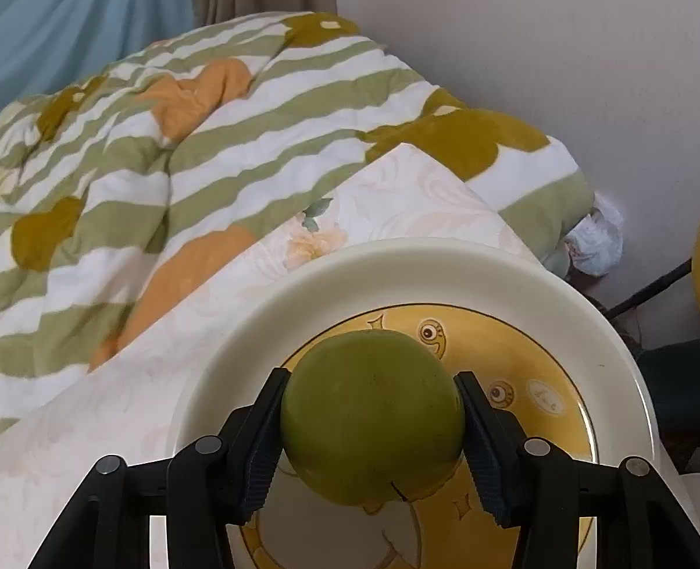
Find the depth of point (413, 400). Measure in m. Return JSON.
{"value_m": 0.082}
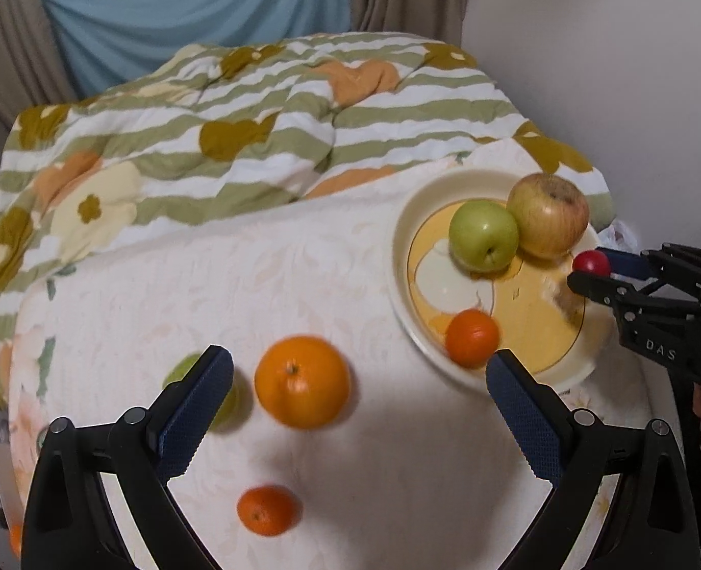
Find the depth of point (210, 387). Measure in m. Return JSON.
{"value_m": 0.092}
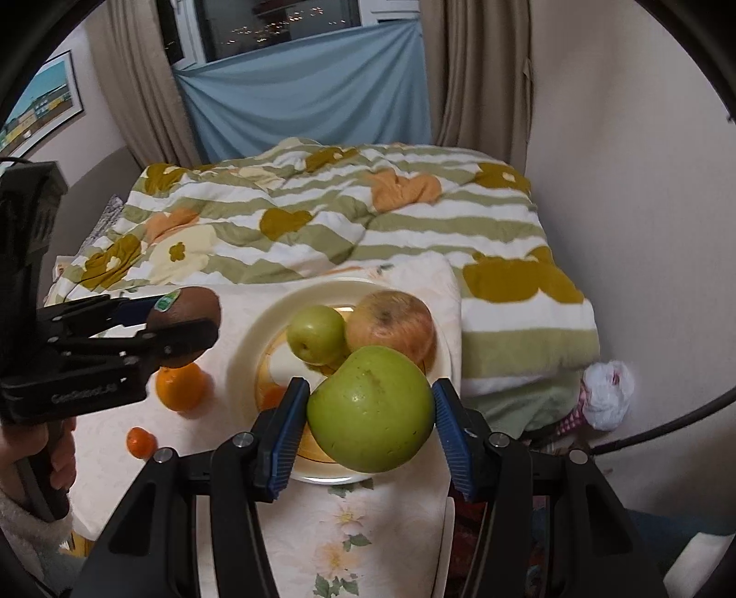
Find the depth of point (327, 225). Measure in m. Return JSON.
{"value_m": 0.633}
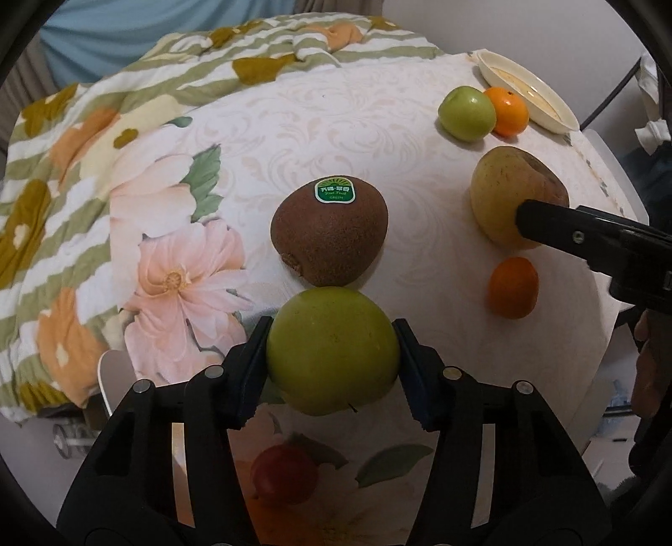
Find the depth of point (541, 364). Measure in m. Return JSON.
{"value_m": 0.125}
